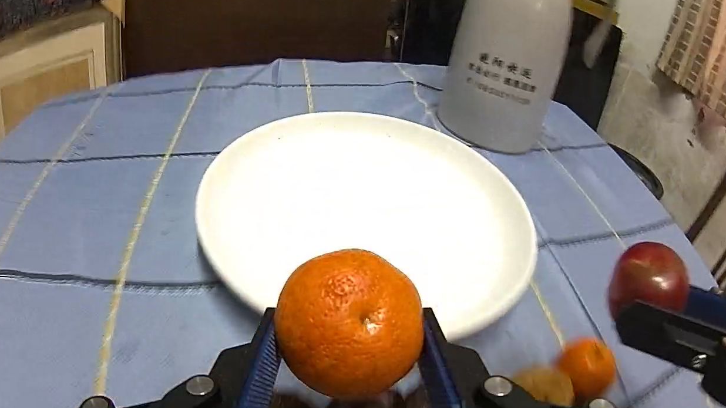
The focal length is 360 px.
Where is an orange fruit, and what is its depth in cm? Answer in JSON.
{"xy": [348, 314], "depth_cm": 9.5}
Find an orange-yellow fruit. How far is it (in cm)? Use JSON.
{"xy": [586, 360], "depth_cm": 17.7}
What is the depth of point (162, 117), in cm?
39.4
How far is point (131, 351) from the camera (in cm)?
18.9
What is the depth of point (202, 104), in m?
0.423
